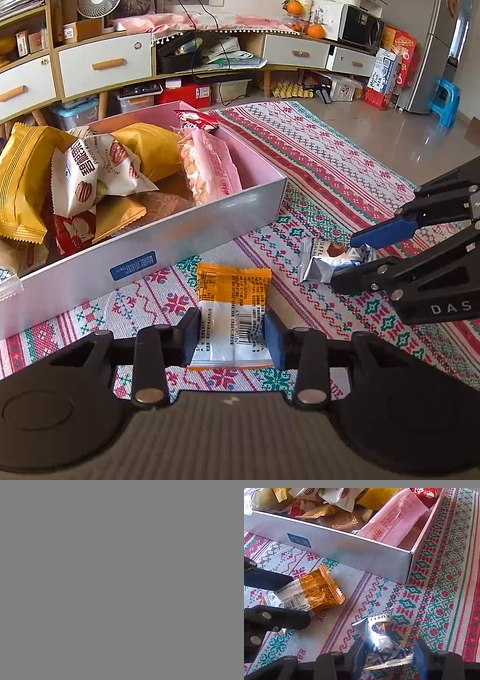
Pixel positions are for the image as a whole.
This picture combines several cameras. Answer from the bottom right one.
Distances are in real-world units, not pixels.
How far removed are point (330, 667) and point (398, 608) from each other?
0.13 m

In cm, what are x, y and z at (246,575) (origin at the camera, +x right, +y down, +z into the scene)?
(-10.2, -0.8, 17.0)

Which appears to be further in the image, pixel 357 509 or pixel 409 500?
pixel 357 509

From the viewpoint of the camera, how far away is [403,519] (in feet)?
0.68

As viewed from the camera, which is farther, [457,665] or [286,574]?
[286,574]

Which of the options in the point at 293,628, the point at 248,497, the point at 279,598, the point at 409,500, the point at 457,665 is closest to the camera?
the point at 457,665

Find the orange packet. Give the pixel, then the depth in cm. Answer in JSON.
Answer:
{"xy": [315, 594], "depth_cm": 19.0}

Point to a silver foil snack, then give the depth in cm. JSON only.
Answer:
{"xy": [382, 632], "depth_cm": 13.8}

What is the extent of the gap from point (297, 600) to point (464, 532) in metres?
0.21

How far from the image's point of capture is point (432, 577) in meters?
0.21

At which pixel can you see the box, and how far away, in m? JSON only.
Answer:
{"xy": [347, 551], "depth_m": 0.207}

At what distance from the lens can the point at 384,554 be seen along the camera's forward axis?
7.33 inches

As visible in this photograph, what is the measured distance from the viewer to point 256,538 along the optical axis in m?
0.28

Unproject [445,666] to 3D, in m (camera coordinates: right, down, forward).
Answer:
(0.033, 0.034, 0.078)

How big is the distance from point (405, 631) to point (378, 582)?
0.188 feet

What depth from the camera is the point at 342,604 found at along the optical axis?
0.659ft

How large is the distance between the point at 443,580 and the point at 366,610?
8.4 centimetres

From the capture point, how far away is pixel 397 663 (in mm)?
127

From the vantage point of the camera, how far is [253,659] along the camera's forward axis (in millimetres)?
114

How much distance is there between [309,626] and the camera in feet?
0.62
